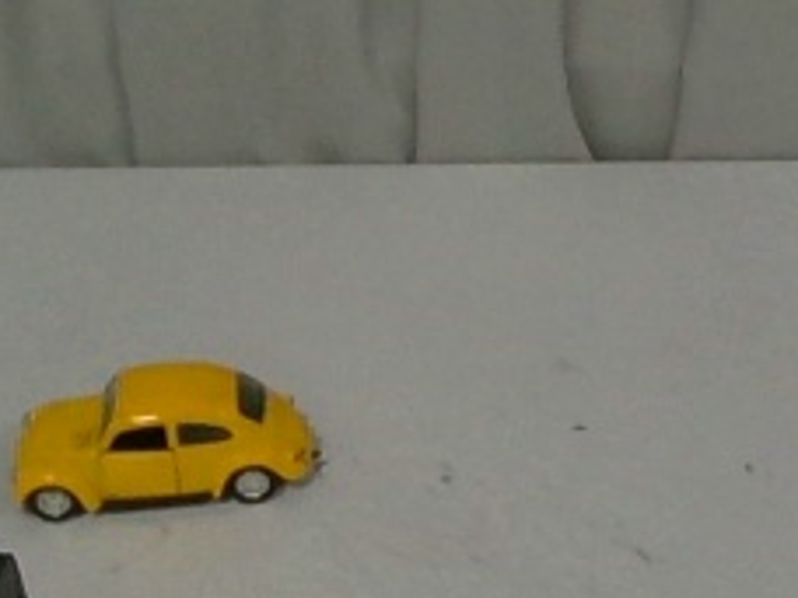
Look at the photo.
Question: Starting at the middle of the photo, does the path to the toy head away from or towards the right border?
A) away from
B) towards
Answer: A) away from

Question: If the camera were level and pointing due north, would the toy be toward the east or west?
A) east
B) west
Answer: B) west

